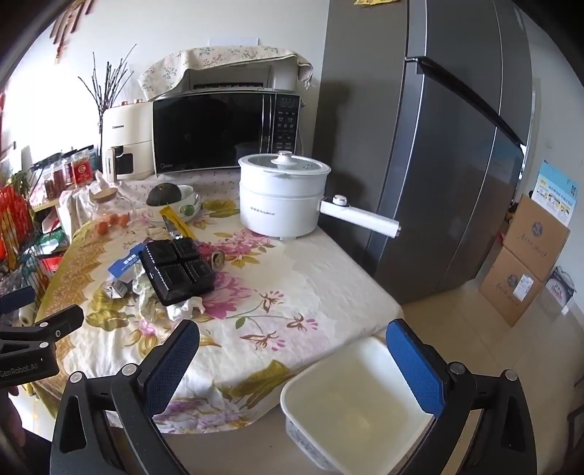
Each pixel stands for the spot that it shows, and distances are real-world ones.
Between the point at (234,273) and the point at (372,442), how far is it? Roughly is fine.
=> ~516 millimeters
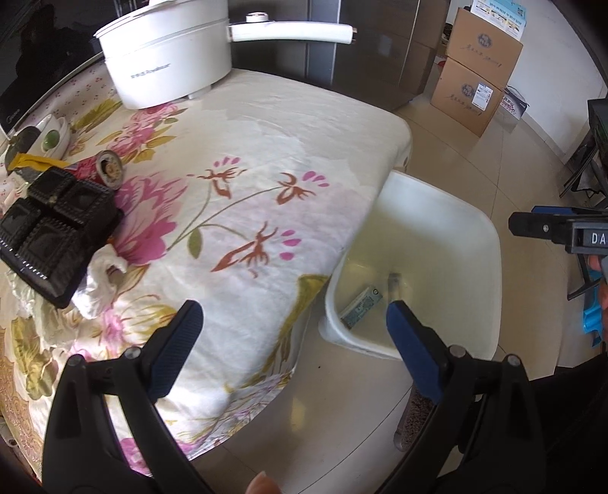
Between the point at (361,192) and the point at (146,96), how far is it? Roughly is fine.
=> ~336 millimeters
